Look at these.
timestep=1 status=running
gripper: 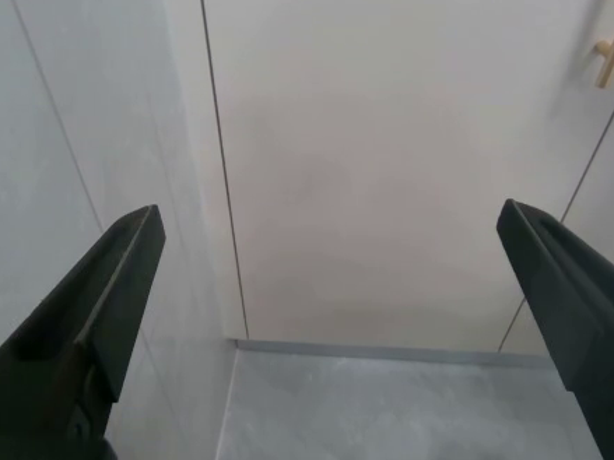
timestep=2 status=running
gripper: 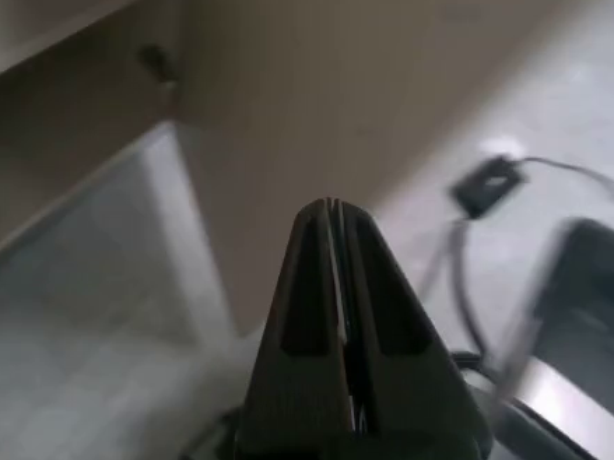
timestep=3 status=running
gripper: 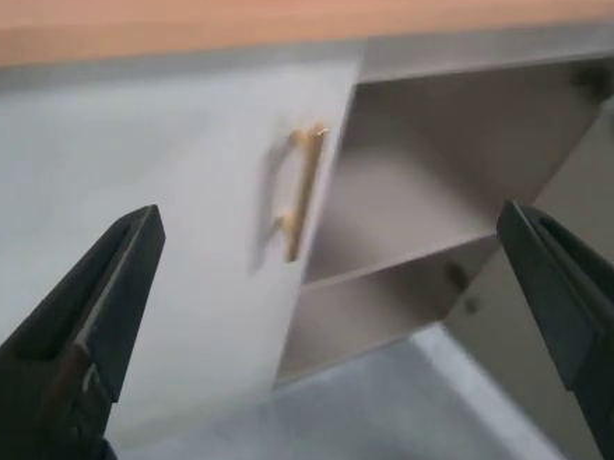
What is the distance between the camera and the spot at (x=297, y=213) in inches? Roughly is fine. 15 in
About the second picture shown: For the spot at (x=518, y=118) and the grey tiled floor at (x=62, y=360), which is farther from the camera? the spot at (x=518, y=118)
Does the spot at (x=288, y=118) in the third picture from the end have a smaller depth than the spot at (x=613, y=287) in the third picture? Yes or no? no
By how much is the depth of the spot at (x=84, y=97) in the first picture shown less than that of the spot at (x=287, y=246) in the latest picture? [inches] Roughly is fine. 7 in
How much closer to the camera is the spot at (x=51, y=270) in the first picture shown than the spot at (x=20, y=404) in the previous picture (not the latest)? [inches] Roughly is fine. 15 in
